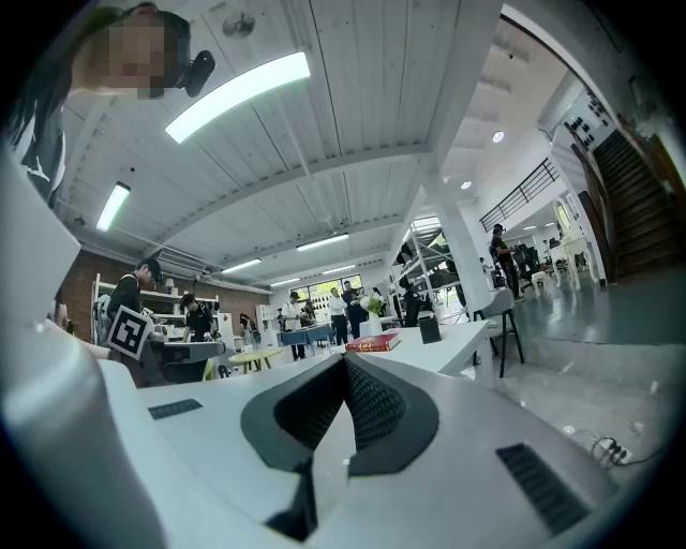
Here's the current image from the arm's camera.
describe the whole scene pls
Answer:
A wide fisheye view of a big indoor room with long ceiling lights, a brick wall and shelving on the left, and a staircase on the right. The gripper's dark textured fingers are in the foreground, in front of a white table with a red book-like item and a small dark upright object. Several people stand around tables in the background, and a person with a blurred face leans in at the top left.
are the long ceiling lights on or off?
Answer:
on
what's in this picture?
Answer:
A fisheye view from a gripper in a large white-ceilinged workspace, with a white table ahead and several people standing around in the background.
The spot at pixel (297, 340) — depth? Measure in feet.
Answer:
approx. 9.5 ft
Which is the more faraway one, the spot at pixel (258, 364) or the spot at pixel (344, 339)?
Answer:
the spot at pixel (344, 339)
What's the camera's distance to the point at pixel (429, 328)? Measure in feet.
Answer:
approx. 2.3 ft
